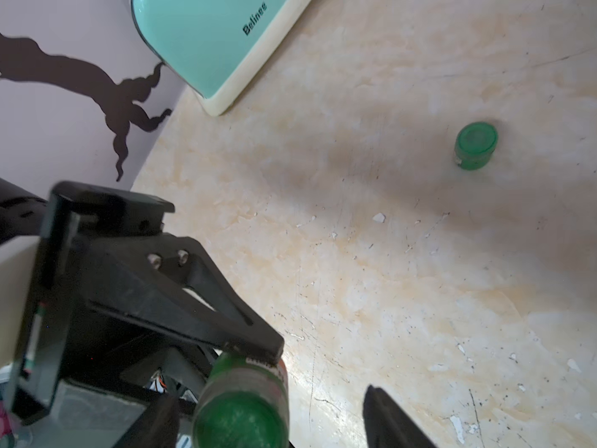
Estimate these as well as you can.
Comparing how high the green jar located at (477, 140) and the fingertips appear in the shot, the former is higher.
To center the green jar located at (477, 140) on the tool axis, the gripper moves 19.8 cm to the right and 5.0 cm up.
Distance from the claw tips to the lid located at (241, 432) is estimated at 1.2 cm.
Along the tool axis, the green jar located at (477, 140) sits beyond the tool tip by 22.3 cm.
